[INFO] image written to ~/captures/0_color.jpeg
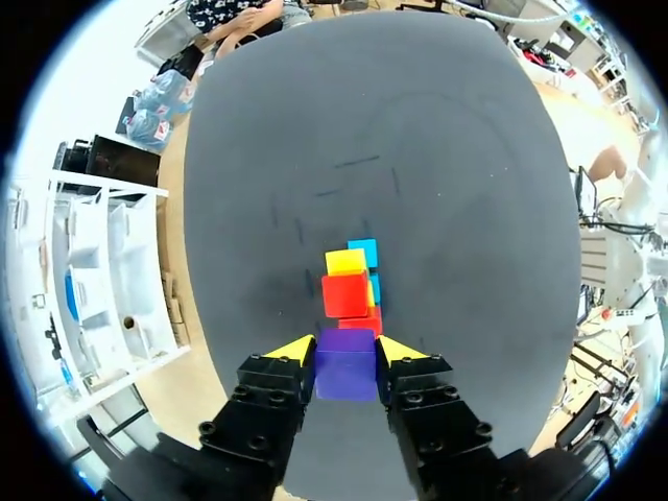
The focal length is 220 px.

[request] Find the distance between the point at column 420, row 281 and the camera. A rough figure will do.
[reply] 26 centimeters.
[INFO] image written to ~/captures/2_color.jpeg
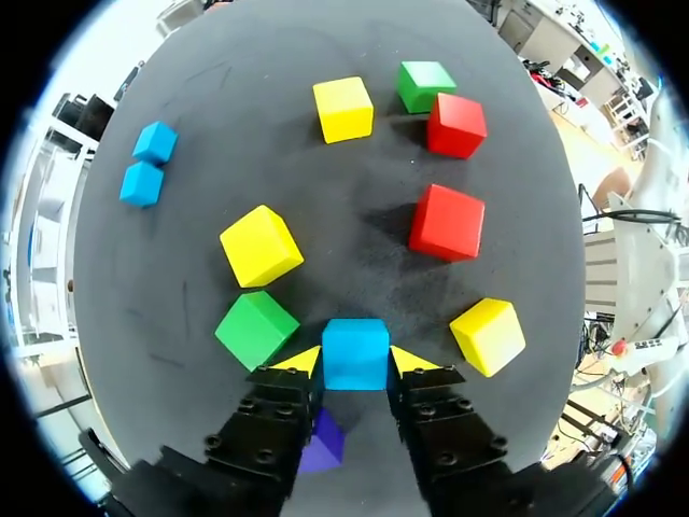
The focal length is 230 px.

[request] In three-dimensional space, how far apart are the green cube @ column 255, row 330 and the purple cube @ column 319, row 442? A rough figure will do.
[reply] 7 centimeters.
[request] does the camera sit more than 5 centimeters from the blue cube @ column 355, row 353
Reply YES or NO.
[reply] YES.
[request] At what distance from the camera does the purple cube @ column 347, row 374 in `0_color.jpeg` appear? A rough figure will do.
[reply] 9 centimeters.
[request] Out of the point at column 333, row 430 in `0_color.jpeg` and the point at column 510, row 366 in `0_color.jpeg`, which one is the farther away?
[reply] The point at column 333, row 430 in `0_color.jpeg`.
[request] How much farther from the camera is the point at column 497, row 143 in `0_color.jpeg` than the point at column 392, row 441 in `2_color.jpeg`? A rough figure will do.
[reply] 11 centimeters.
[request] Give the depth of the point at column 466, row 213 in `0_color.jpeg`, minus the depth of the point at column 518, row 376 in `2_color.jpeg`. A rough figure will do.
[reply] 13 centimeters.
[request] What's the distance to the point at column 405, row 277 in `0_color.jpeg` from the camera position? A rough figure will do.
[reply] 26 centimeters.
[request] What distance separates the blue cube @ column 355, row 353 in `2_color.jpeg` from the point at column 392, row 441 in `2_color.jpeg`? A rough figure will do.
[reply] 9 centimeters.
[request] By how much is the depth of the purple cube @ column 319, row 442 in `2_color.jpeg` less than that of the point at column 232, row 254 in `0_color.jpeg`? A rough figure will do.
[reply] 20 centimeters.
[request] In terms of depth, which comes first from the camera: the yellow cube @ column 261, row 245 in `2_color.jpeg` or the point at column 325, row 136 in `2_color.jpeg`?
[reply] The yellow cube @ column 261, row 245 in `2_color.jpeg`.
